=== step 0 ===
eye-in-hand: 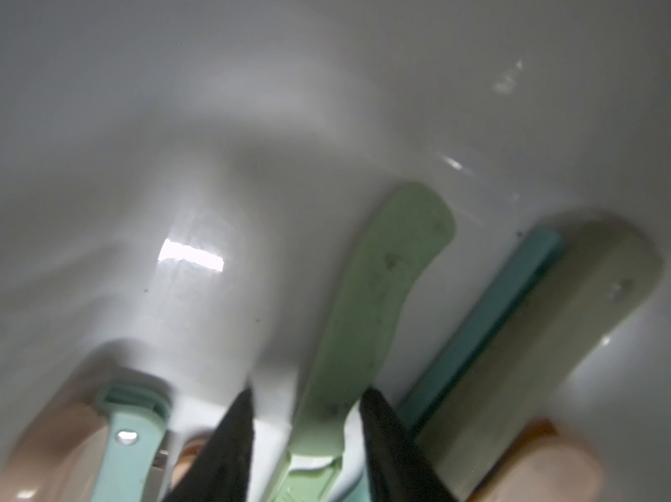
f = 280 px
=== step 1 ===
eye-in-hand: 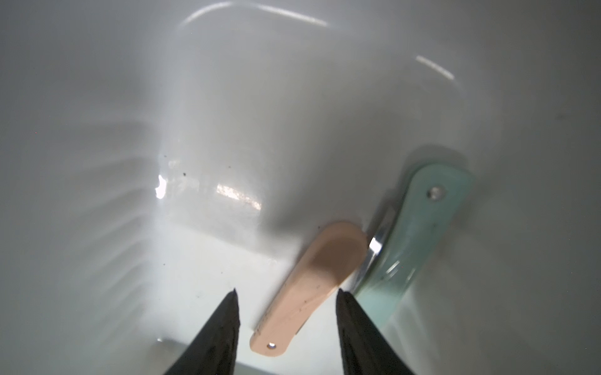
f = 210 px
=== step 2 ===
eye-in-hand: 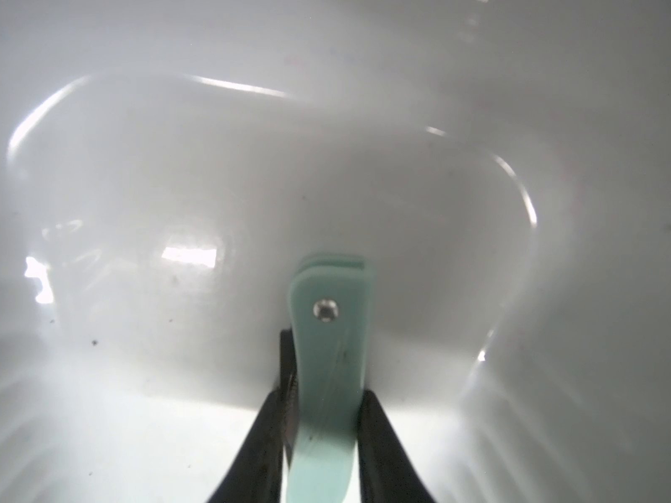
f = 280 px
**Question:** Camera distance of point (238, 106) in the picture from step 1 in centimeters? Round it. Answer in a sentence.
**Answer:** In camera coordinates, point (238, 106) in the picture from step 1 has a depth of 9 cm.

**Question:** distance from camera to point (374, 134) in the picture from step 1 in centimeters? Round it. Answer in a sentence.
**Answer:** Point (374, 134) in the picture from step 1 sits 8 cm from the camera.

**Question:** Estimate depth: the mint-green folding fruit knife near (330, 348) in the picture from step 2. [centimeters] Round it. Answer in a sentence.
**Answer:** The mint-green folding fruit knife near (330, 348) in the picture from step 2 lies at roughly 7 cm from the camera.

